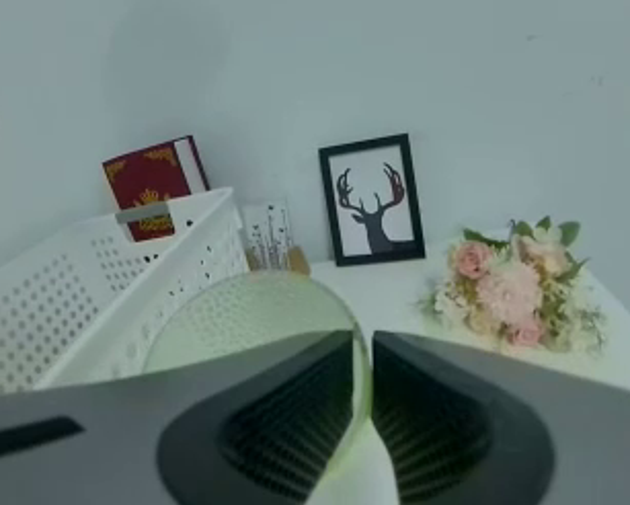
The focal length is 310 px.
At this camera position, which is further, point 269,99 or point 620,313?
point 269,99

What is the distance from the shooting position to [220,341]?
0.137 meters

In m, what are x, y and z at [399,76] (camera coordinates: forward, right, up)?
(0.411, 0.126, 0.266)

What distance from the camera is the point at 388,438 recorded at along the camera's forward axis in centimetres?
10.7

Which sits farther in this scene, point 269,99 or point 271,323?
point 269,99

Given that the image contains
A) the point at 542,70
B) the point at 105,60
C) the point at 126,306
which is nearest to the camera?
the point at 126,306

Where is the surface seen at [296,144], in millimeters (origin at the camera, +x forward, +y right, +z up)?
(497, -34, 178)

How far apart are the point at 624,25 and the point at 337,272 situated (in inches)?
26.46

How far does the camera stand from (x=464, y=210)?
48.2 centimetres

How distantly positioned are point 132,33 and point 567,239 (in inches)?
30.02

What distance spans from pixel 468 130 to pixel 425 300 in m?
0.279

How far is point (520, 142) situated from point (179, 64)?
0.604 metres

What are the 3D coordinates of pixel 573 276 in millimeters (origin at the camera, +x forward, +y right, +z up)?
(257, 256, -38)

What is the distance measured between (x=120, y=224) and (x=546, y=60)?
2.154 ft

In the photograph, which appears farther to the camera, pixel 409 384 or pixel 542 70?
pixel 542 70

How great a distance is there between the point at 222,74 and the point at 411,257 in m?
0.440

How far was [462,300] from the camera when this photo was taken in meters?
0.314

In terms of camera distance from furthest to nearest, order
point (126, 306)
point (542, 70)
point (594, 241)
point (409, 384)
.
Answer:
point (594, 241) → point (542, 70) → point (126, 306) → point (409, 384)

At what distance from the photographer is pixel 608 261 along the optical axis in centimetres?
44.4

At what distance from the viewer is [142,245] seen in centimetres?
35.9

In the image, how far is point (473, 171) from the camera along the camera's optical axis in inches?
17.74

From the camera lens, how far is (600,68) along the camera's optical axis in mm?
325

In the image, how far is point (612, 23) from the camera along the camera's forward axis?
0.281 metres
